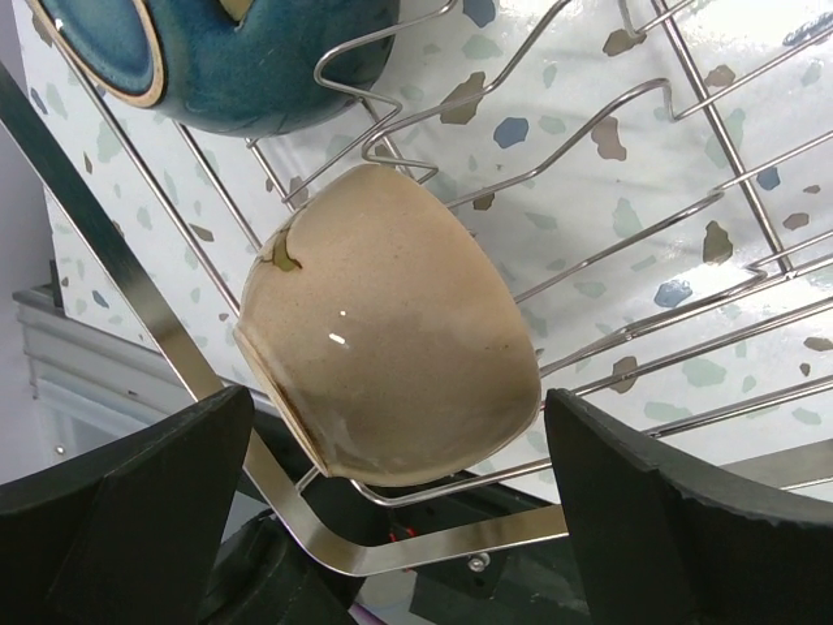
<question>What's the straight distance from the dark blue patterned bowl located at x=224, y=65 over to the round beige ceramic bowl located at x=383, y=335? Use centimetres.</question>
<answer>Straight line: 8.8cm.</answer>
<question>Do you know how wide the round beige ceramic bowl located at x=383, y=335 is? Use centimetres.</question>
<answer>Best guess: 7.1cm.</answer>
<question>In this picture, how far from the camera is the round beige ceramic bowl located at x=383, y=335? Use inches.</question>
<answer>It's roughly 5.3in from the lens.</answer>
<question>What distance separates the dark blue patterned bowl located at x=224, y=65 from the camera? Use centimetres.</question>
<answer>Around 14.1cm.</answer>
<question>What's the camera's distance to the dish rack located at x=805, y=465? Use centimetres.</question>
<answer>Around 13.2cm.</answer>
